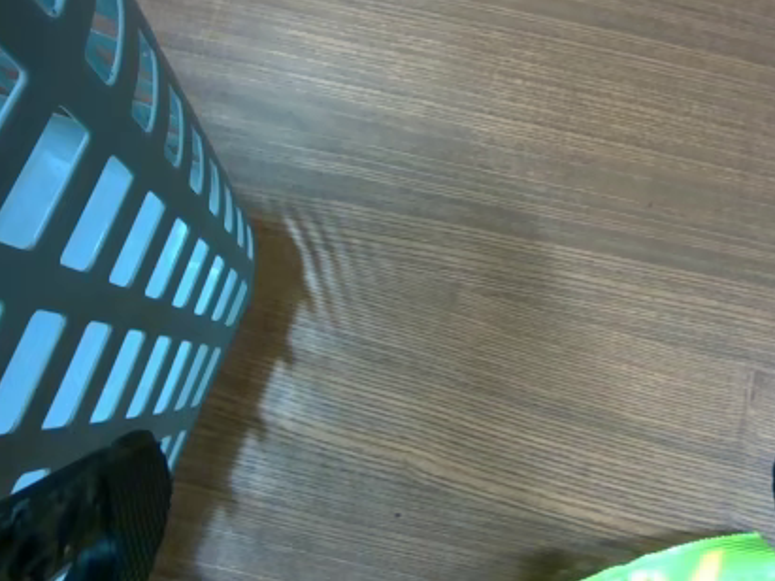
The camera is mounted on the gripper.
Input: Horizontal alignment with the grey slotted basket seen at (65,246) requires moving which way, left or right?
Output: left
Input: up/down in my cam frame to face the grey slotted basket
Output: up
